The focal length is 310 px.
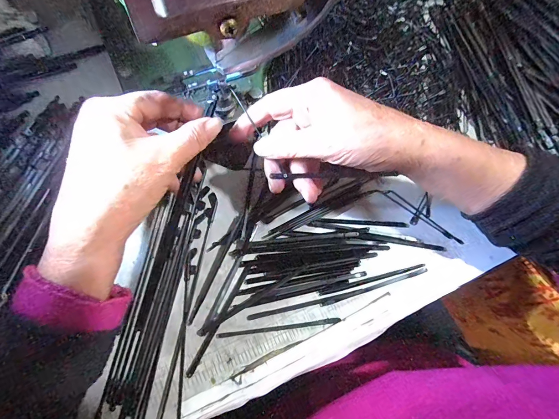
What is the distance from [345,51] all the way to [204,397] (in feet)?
1.131

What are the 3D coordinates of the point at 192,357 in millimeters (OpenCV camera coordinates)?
(-68, 115, 244)

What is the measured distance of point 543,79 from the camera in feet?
1.125

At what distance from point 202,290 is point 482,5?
1.461ft

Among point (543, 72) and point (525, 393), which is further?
point (543, 72)

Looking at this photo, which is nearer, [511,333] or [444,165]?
[444,165]

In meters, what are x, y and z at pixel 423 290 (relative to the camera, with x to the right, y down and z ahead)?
(0.127, 0.071, 0.277)

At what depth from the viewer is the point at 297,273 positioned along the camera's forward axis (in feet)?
0.893

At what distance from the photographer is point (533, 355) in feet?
1.840

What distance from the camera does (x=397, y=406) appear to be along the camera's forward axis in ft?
0.789

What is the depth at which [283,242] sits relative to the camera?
27.9 cm

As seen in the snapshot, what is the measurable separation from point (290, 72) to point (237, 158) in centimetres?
10.9

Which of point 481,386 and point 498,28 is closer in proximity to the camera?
point 481,386

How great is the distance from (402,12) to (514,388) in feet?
1.261

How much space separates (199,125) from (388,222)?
0.615 ft

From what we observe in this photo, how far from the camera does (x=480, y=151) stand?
22.4 centimetres

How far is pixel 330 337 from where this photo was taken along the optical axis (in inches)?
10.16

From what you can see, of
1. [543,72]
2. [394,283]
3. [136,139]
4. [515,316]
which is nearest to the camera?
[136,139]

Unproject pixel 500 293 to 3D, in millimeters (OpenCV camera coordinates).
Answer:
(385, 146, 546)

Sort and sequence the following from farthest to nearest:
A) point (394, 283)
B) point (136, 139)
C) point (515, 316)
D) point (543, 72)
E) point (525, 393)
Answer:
point (515, 316) → point (543, 72) → point (394, 283) → point (525, 393) → point (136, 139)

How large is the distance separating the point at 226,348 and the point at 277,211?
121mm

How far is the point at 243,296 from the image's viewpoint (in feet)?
0.859

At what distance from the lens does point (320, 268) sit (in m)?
0.275
